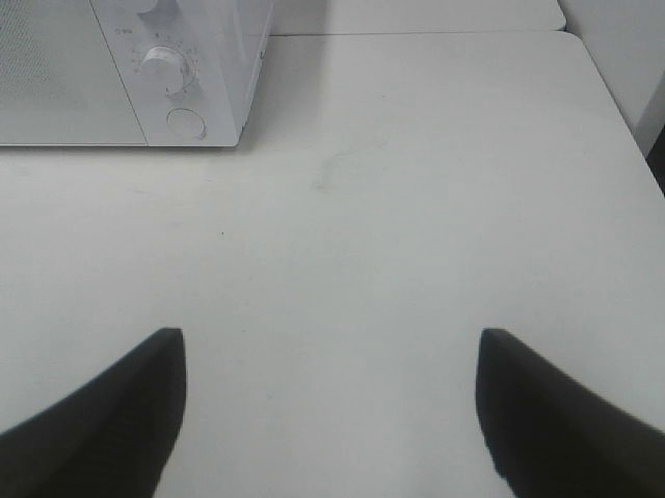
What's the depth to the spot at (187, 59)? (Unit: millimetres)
~452 mm
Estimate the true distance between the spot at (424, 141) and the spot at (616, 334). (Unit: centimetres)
~25.7 cm
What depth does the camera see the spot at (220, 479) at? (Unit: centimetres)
~33.6 cm
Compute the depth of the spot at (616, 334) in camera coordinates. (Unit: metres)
~0.391 m
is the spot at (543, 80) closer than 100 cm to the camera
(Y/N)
Y
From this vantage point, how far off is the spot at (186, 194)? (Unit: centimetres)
~50.6 cm
